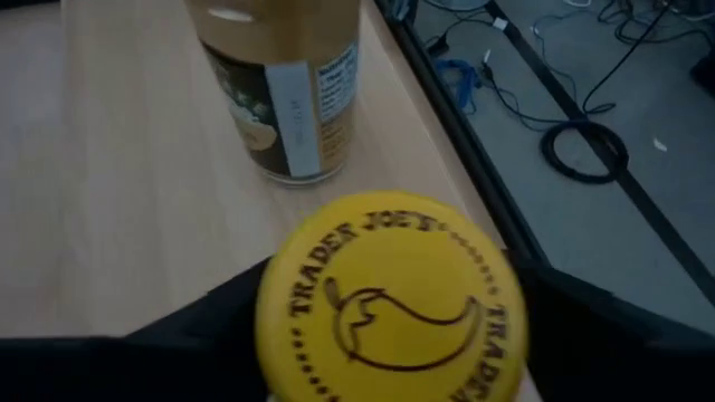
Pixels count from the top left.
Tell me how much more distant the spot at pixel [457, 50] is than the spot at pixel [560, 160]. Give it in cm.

That's about 21.8 cm.

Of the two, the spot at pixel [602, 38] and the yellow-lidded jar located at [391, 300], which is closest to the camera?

The yellow-lidded jar located at [391, 300] is the nearer one.

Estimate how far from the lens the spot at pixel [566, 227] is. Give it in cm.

Somewhere near 121.3 cm.

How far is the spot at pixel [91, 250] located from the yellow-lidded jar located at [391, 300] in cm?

Estimated: 17.1 cm.

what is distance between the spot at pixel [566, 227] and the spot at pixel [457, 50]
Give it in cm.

Approximately 85.1 cm.

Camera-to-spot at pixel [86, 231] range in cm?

Around 17.6 cm.

